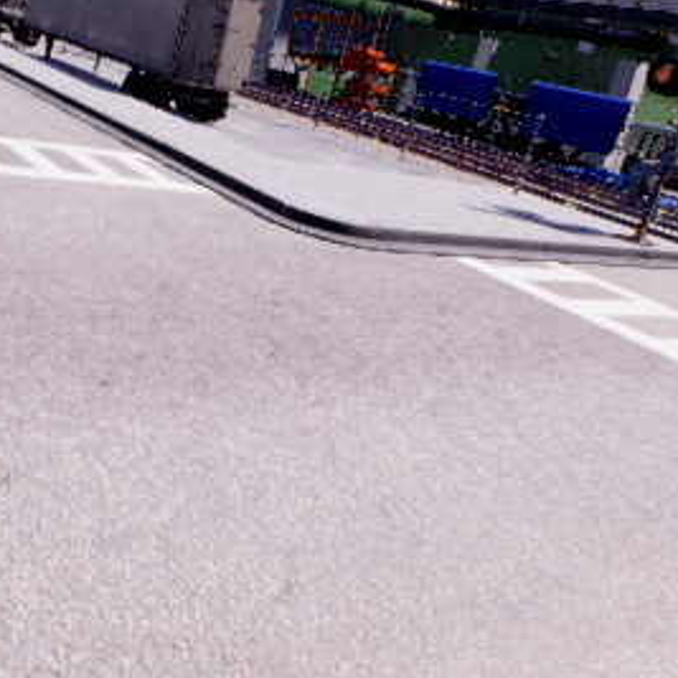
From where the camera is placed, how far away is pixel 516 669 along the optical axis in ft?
14.7

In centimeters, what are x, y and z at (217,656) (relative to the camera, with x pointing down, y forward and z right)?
(142, 382, -58)

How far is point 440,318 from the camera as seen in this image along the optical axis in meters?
10.1

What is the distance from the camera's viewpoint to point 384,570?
16.1ft

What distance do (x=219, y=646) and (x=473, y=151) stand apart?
30.2 meters

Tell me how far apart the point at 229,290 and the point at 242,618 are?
17.0 ft

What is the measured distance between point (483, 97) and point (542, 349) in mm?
26058

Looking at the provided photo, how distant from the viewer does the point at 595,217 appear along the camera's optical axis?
2154 centimetres

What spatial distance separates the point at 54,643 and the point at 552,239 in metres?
14.0

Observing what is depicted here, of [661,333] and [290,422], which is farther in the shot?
[661,333]

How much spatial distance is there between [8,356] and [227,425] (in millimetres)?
1736

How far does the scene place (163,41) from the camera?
75.4 feet

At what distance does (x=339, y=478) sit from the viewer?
18.8 ft

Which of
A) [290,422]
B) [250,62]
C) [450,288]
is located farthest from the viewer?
[250,62]

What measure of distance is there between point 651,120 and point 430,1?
598 inches

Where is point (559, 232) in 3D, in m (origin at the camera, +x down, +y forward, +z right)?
(-2.26, 17.51, 4.27)

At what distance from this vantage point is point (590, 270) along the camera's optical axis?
51.8 feet

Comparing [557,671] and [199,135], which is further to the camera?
[199,135]

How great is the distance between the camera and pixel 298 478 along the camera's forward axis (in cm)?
555

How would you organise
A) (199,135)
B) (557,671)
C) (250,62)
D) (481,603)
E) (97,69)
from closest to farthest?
(557,671) < (481,603) < (199,135) < (250,62) < (97,69)

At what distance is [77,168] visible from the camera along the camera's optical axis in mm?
12767

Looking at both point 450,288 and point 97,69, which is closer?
point 450,288

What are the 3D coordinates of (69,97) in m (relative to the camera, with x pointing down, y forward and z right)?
(-6.14, 19.25, -6.81)
